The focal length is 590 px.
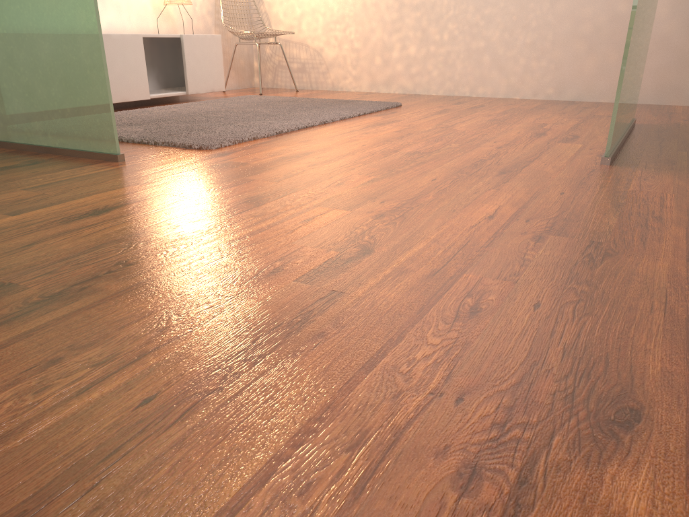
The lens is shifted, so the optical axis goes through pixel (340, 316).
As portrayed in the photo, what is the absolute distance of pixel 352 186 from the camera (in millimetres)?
1846

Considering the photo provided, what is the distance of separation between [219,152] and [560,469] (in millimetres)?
2072

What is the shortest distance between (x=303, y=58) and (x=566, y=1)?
2.21 m

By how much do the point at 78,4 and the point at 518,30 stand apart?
3.42m

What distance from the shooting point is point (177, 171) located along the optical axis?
2049 mm

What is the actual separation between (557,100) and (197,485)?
457 cm

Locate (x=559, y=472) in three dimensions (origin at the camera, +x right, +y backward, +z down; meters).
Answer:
(0.23, -0.63, 0.17)

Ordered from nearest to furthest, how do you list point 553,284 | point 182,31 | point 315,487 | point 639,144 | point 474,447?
point 315,487 → point 474,447 → point 553,284 → point 639,144 → point 182,31

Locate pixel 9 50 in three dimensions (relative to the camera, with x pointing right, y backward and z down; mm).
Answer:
(-1257, -2257, -1008)

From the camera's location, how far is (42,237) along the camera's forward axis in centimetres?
137

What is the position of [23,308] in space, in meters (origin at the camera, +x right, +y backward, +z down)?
(-0.54, -1.01, -0.01)

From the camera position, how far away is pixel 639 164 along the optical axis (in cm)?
217

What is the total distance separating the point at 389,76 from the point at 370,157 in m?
3.04

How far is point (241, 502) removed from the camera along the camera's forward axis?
1.92ft

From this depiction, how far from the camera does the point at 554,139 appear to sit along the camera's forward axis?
271 centimetres

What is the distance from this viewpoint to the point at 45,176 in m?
1.97

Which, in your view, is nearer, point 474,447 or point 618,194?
point 474,447

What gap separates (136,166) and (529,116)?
7.85 feet

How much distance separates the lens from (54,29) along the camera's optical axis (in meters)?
2.11

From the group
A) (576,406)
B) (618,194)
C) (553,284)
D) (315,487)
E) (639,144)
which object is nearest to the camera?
(315,487)

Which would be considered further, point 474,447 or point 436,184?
point 436,184

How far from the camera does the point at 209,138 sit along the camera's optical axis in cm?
259

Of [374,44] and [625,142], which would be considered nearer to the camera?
[625,142]
